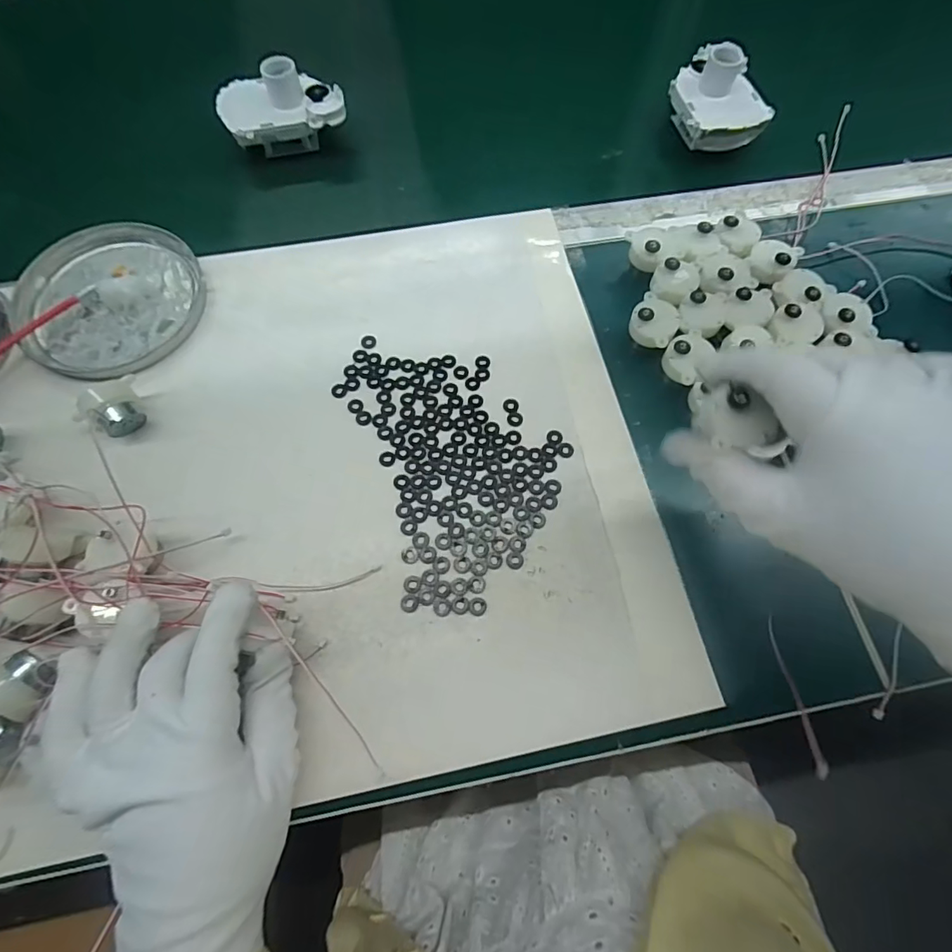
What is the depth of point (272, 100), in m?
0.390
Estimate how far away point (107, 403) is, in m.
0.302
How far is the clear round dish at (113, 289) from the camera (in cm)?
36.4
